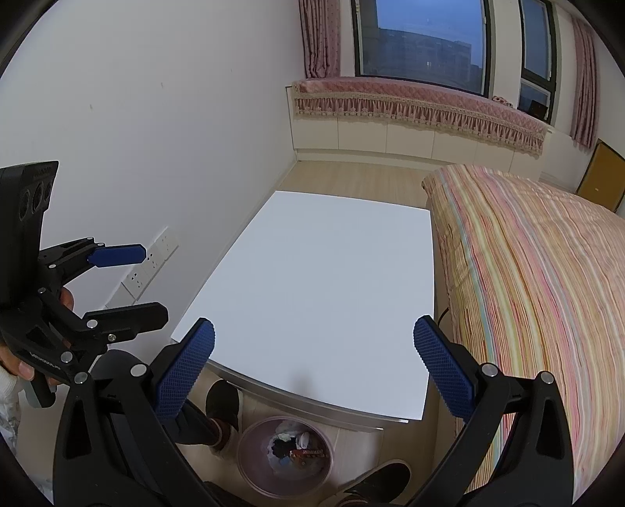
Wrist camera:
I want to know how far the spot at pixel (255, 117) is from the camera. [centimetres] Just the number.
108.8

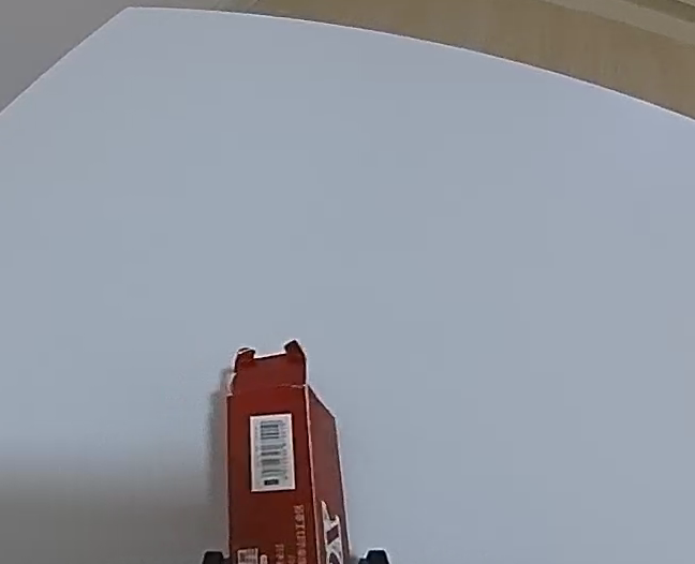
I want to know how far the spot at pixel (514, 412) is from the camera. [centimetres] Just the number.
14.8

